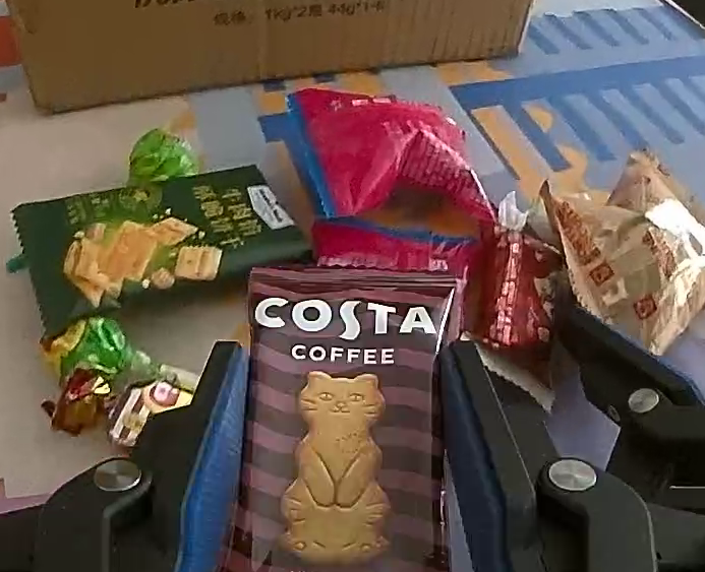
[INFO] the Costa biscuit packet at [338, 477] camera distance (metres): 0.110
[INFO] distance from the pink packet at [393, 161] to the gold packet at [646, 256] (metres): 0.083
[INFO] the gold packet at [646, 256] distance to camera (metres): 0.167
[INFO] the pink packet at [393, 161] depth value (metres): 0.191
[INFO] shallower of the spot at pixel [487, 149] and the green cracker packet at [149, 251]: green cracker packet at [149, 251]
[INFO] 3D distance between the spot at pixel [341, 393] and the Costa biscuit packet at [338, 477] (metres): 0.017
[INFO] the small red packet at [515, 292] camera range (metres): 0.179
